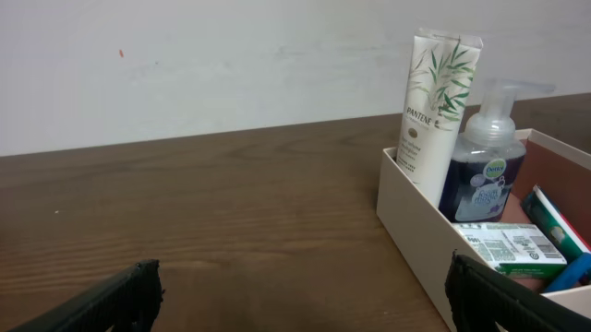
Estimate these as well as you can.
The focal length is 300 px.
real length of the white tube: 128 millimetres
the white tube - width: 51 millimetres
